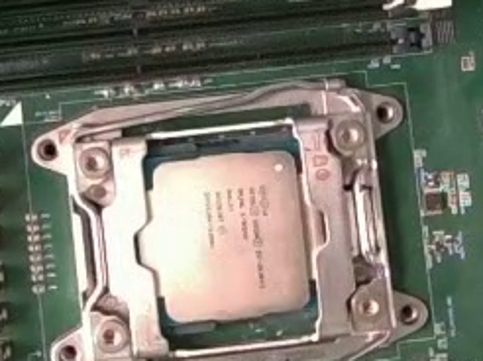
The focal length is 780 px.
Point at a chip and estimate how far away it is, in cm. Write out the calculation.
Location: (228, 212)
Edges: (215, 156), (229, 320)
Span in pixels = √((229 - 215)² + (320 - 156)²) = 165 px
Actual span ≈ 4.4 cm
Depth = focal length · actual span / span in pixels = 780 · 4.4 / 165 = 20.8 cm
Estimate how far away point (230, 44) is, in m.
0.216
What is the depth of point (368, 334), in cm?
21.2
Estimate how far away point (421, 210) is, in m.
0.217
